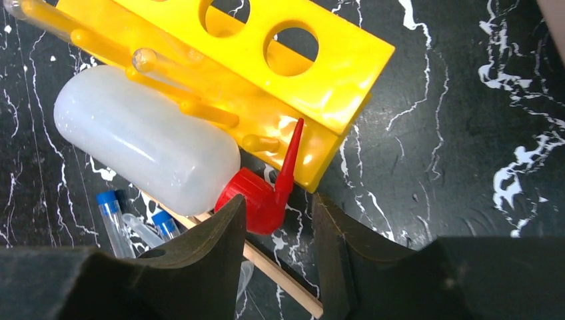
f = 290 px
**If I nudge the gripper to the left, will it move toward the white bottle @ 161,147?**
yep

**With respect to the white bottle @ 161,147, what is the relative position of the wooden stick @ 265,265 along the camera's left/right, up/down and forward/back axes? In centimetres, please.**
right 5.6, down 8.0 and forward 3.8

